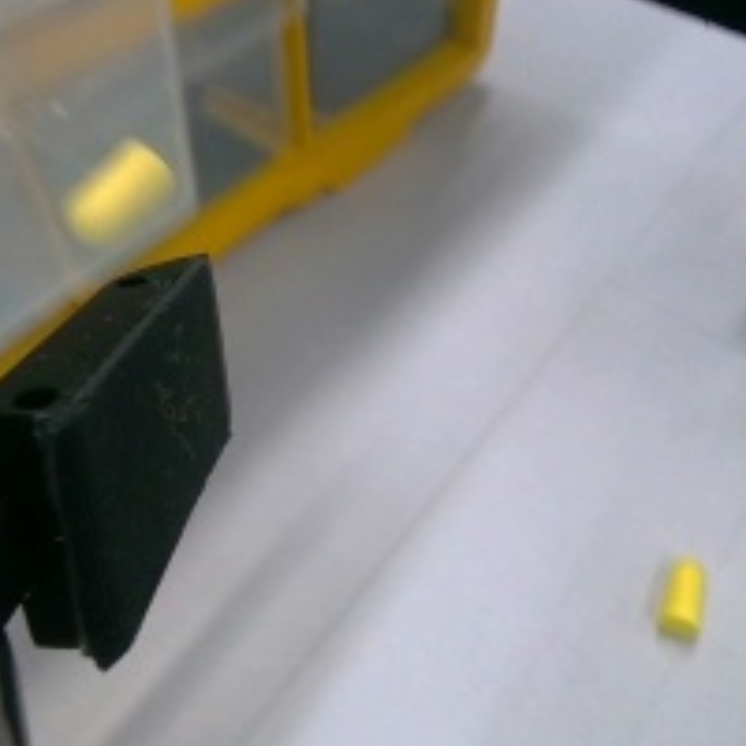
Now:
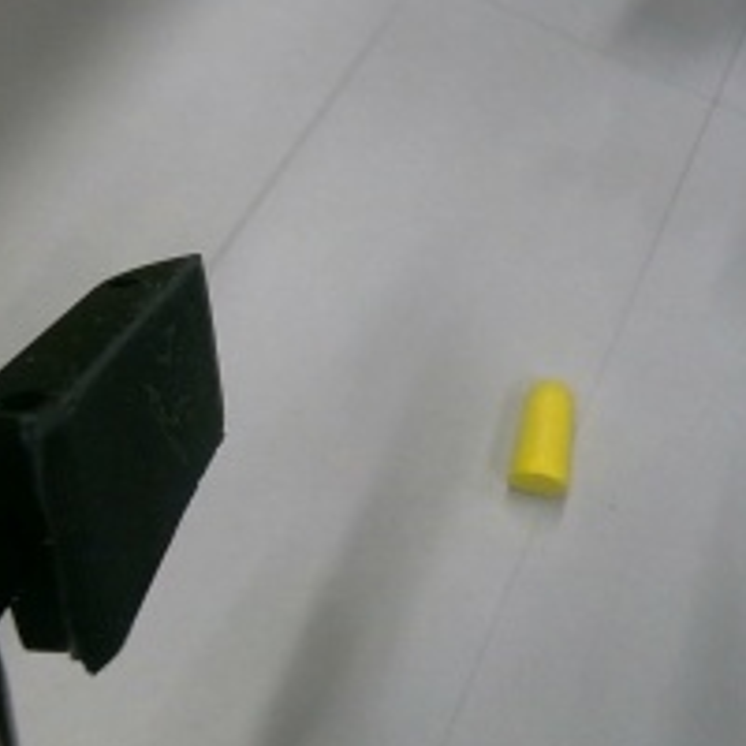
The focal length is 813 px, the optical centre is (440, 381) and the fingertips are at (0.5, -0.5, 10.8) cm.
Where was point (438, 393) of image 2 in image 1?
[608, 558]
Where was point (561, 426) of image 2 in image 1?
[696, 588]
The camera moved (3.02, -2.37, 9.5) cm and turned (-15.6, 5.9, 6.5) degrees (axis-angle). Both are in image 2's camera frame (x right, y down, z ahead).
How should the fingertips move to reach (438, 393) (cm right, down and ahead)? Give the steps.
In image 1: (608, 558)
Lens distortion: small
Corrected for the turn = (608, 558) rotated by (15.6, -5.9, -6.5) degrees = (526, 318)
Shift in x = 526 − 438 = 88 px
Pixels from centre = 526 − 440 = 86 px
Depth = (focal length × move right − pixels from centre × move ahead) ÷ shift = (813 × 3.02 − 86 × 9.5) ÷ 88 = (2455.26 − 817) ÷ 88 = 1638.26 ÷ 88 = 18.6 cm
Right of the camera = (x − centre x) × depth ÷ focal length = (438 − 440) × 18.6 ÷ 813 = 0.0 cm
Down from the camera = (y − centre y) × depth ÷ focal length = (393 − 381) × 18.6 ÷ 813 = 0.3 cm
Offset = (right, down, depth) − fingertips = (0.0, 0.3, 18.6) − (0.5, -0.5, 10.8) = (-0.5, 0.8, 7.8) cm
Between the fingers? no
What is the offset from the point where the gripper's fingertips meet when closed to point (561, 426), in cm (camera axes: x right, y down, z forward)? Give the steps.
In image 1: (696, 588)
Lens distortion: small
Corrected for the turn = (696, 588) rotated by (15.6, -5.9, -6.5) degrees = (609, 336)
Shift in y = 336 − 426 = -90 px
Pixels from centre = 336 − 381 = -45 px
Depth = (focal length × move down − pixels from centre × move ahead) ÷ shift = (813 × (-2.37) − (-45) × 9.5) ÷ (-90) = (-1926.81 − (-427.5)) ÷ (-90) = -1499.31 ÷ (-90) = 16.7 cm
Right of the camera = (x − centre x) × depth ÷ focal length = (561 − 440) × 16.7 ÷ 813 = 2.5 cm
Down from the camera = (y − centre y) × depth ÷ focal length = (426 − 381) × 16.7 ÷ 813 = 0.9 cm
Offset = (right, down, depth) − fingertips = (2.5, 0.9, 16.7) − (0.5, -0.5, 10.8) = (2.0, 1.4, 5.9) cm
Between the fingers? no
